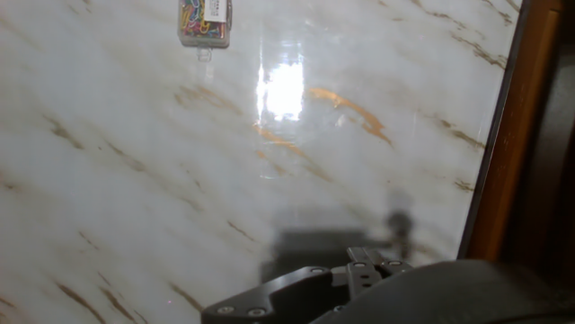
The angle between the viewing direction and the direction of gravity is 2°.
